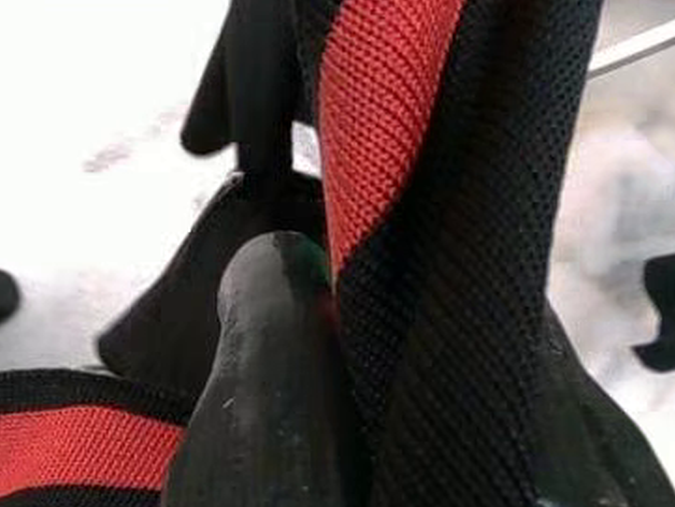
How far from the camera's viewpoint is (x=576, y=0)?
69 millimetres

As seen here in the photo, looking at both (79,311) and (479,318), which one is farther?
(79,311)

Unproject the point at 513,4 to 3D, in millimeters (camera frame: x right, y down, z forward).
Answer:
(15, -22, 68)

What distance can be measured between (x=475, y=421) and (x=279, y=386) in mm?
16

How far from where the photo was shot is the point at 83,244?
847 mm

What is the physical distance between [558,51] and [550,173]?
0.44 inches

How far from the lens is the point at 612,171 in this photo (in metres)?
1.098

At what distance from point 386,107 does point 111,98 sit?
911mm

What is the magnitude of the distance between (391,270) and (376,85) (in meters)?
0.016

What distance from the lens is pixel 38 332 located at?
801 mm

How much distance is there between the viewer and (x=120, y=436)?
9.8 cm

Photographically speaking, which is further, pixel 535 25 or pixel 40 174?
pixel 40 174

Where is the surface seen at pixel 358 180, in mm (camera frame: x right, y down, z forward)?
(2, -6, 64)

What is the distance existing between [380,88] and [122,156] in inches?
34.51

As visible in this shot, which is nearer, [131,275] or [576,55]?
[576,55]

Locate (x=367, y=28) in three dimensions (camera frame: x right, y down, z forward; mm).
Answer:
(2, -19, 65)

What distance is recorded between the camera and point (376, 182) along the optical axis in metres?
0.064

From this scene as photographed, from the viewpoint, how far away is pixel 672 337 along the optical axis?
33.89 inches

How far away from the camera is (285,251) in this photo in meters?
0.083

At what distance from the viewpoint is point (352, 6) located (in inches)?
2.57

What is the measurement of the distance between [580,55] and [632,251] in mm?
1070
